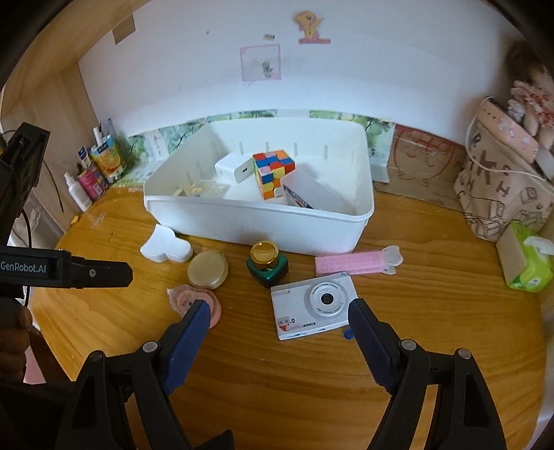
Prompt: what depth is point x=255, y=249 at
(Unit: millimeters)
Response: 229 millimeters.

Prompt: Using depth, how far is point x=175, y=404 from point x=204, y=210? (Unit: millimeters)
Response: 228 millimeters.

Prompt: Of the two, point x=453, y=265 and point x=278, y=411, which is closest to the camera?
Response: Point x=278, y=411.

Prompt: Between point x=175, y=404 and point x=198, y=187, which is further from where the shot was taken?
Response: Point x=198, y=187.

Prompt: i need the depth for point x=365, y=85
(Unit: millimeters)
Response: 257 millimeters.

